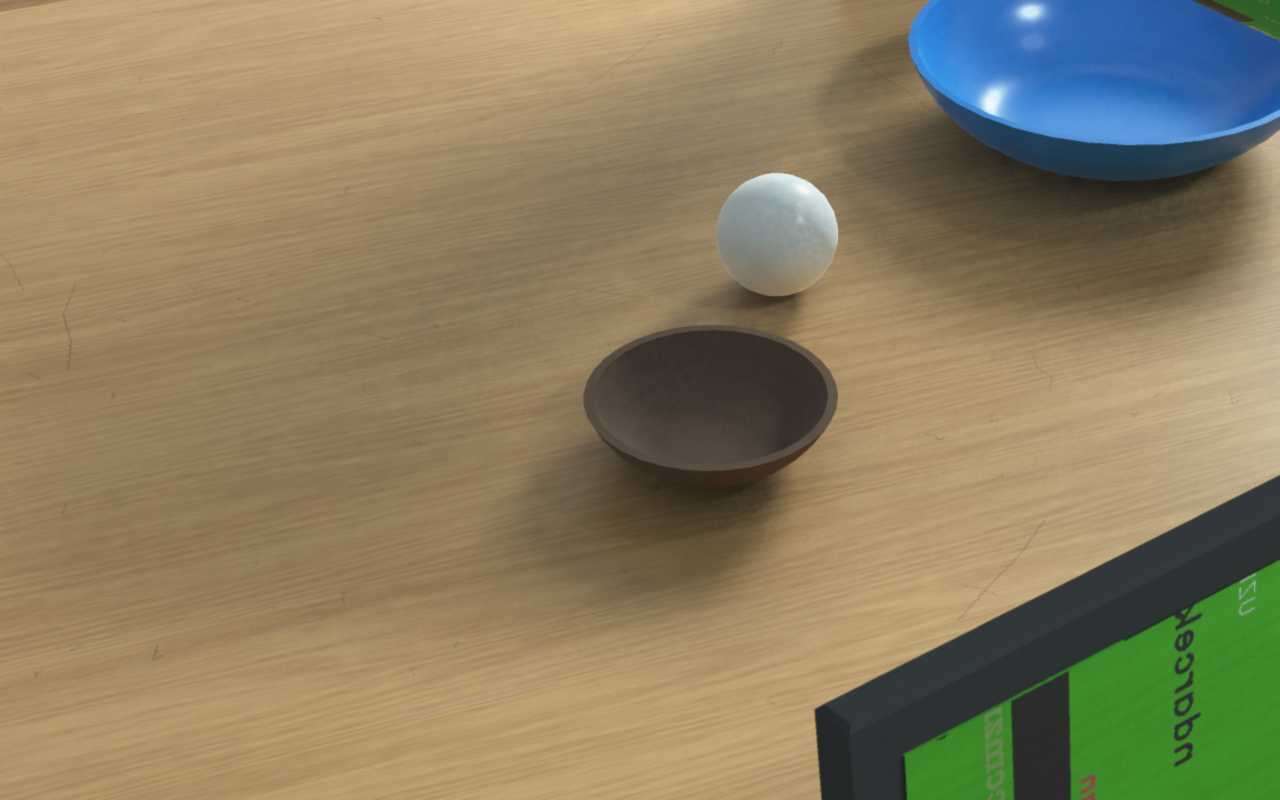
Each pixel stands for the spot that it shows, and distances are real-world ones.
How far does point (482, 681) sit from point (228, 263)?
0.24 meters

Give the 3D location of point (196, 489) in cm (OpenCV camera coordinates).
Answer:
(-13.2, 2.7, 74.4)

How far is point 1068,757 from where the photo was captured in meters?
0.38

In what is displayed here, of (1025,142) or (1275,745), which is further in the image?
(1025,142)

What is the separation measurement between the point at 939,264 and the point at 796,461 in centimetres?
12.1

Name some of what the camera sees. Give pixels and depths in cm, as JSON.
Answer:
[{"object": "bowl", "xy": [1101, 82], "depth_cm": 92.8}]

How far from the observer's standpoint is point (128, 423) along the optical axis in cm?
77.3

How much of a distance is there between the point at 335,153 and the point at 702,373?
0.675 feet

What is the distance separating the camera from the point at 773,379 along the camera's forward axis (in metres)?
0.76

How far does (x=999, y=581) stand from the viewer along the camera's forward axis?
0.70m

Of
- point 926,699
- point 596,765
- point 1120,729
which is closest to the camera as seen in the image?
point 926,699

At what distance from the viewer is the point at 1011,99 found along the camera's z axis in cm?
91.9

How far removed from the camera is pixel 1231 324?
31.53 inches

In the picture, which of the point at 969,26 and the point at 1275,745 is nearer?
the point at 1275,745

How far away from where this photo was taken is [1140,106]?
2.993 ft

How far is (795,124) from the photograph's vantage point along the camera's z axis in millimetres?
917

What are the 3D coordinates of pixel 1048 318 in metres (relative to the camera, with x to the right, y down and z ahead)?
(0.132, -0.026, 0.807)

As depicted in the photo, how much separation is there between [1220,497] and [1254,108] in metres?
0.22
